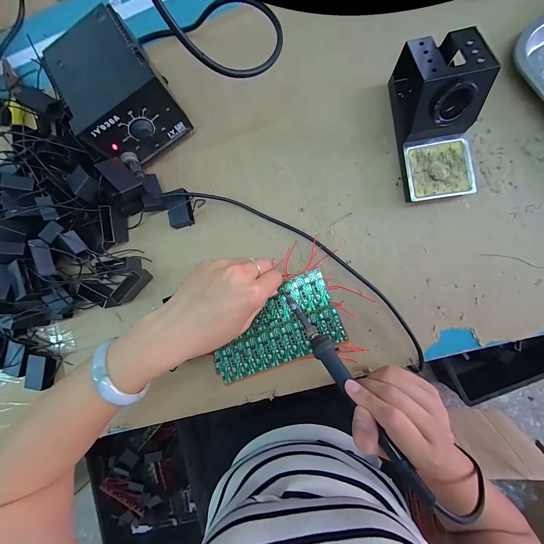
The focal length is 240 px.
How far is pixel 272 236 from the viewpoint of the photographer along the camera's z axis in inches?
12.64

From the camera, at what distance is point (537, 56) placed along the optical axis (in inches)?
11.38

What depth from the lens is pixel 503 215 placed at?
11.18 inches

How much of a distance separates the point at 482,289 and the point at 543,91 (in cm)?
23.7

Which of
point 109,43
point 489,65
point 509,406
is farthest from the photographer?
point 509,406

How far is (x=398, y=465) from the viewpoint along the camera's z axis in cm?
19.4

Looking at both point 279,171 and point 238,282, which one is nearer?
point 238,282

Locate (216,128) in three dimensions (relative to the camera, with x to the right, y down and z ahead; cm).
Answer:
(-7.9, -20.5, 34.2)

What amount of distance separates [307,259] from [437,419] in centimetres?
20.2

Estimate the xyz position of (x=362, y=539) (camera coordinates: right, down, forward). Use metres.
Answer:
(0.076, 0.222, 0.199)

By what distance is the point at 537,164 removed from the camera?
281mm

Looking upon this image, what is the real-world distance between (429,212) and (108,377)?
1.245 feet

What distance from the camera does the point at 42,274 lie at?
315 mm

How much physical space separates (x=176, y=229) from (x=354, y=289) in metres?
0.256

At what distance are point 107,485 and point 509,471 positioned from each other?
1.129m

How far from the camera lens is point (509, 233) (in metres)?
0.281

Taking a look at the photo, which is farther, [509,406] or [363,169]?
[509,406]

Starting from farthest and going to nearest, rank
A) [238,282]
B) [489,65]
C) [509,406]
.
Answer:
[509,406] > [489,65] > [238,282]

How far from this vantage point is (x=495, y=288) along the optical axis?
278mm

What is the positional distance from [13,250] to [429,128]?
525 mm

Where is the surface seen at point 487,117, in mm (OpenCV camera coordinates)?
(262, -188, 291)

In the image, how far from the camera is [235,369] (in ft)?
0.960

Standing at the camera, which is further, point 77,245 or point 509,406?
point 509,406
